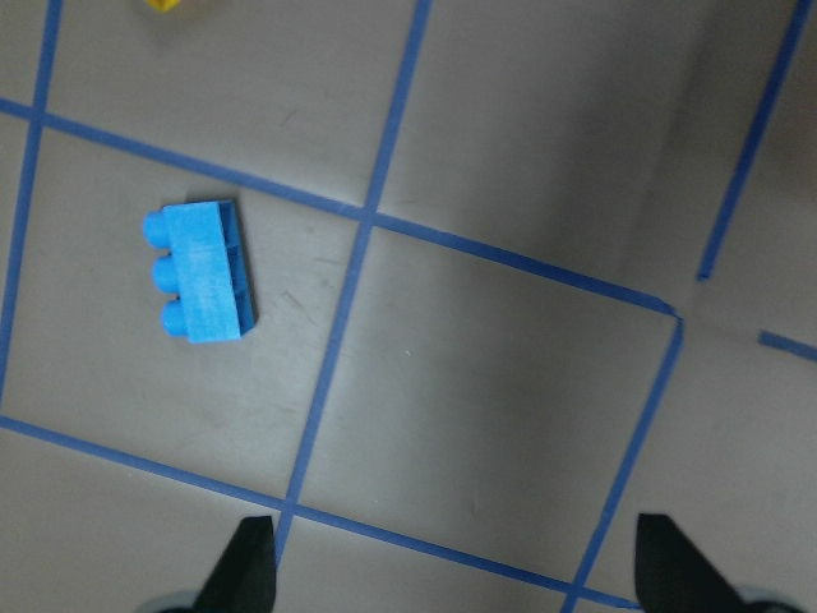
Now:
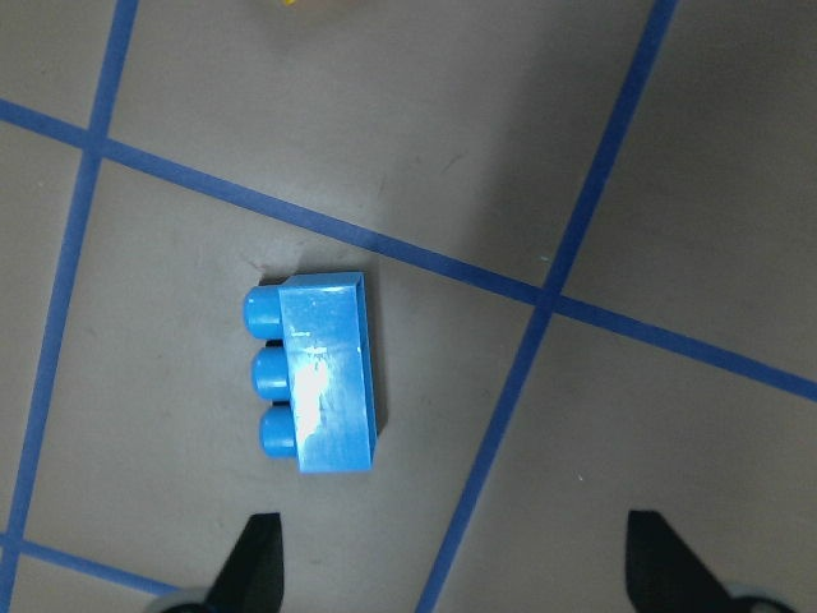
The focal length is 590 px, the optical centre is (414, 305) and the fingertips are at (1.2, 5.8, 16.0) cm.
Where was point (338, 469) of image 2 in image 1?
[217, 339]
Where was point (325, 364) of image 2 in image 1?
[200, 263]
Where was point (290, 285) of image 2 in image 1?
[173, 206]
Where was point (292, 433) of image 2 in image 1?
[183, 315]
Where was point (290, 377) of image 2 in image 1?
[177, 274]
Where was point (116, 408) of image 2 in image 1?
[63, 310]
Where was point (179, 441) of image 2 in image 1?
[107, 333]
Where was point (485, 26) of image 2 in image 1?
[306, 19]
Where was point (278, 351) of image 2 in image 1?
[171, 258]
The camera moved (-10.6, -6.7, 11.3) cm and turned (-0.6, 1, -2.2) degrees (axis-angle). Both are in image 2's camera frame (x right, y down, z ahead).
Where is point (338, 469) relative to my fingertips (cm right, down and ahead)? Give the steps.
Match in image 1: (217, 339)
Lens distortion: small
Without the rotation = (217, 339) rotated by (0.6, -1, 2.2) degrees = (205, 325)
Parallax in y = 325 - 469 = -144 px
Pixels from centre = 325 - 305 = 20 px
Depth = (focal length * move down - pixels from centre * move ahead) / parallax = (590 * (-6.7) - 20 * 11.3) / (-144) = (-3953 - 226) / (-144) = -4179 / (-144) = 29.0 cm
Right of the camera = (x - centre x) * depth / focal length = (338 - 414) * 29.0 / 590 = -3.7 cm
Down from the camera = (y - centre y) * depth / focal length = (469 - 305) * 29.0 / 590 = 8.1 cm
From the fingertips = (right, down, depth) - fingertips = (-3.7, 8.1, 29.0) - (1.2, 5.8, 16.0) = (-4.9, 2.3, 13.0) cm
Between the fingers? no
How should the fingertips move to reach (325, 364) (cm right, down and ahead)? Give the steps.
Match in image 1: (200, 263)
Lens distortion: small
Without the rotation = (200, 263) rotated by (0.6, -1, 2.2) degrees = (190, 248)
Parallax in x = 190 - 325 = -135 px
Pixels from centre = 190 - 414 = -224 px
Depth = (focal length * move right - pixels from centre * move ahead) / parallax = (590 * (-10.6) - (-224) * 11.3) / (-135) = (-6254 - (-2531.2)) / (-135) = -3722.8 / (-135) = 27.6 cm
Right of the camera = (x - centre x) * depth / focal length = (325 - 414) * 27.6 / 590 = -4.2 cm
Down from the camera = (y - centre y) * depth / focal length = (364 - 305) * 27.6 / 590 = 2.8 cm
From the fingertips = (right, down, depth) - fingertips = (-4.2, 2.8, 27.6) - (1.2, 5.8, 16.0) = (-5.4, -3.0, 11.6) cm
Between the fingers? no
